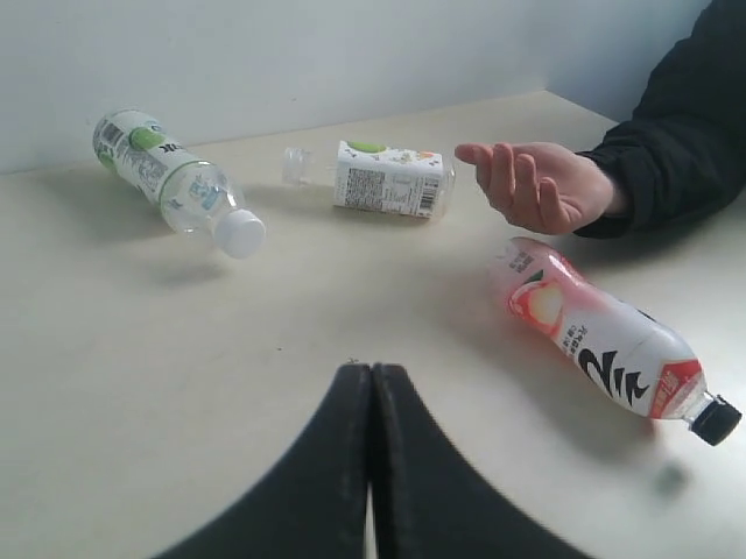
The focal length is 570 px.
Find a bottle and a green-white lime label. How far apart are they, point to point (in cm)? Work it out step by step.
Bottle: pixel (195, 197), depth ≈ 50.4 cm
Green-white lime label: pixel (133, 146), depth ≈ 54.4 cm
Difference in the image plane ≈ 8.7 cm
Depth difference = 54.4 − 50.4 = 4.0 cm
Straight-line distance = √(difference in the image plane² + depth difference²) = √(8.7² + 4.0²) = 9.6 cm
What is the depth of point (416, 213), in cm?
61.1
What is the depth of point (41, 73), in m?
0.554
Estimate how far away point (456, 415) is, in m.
0.406
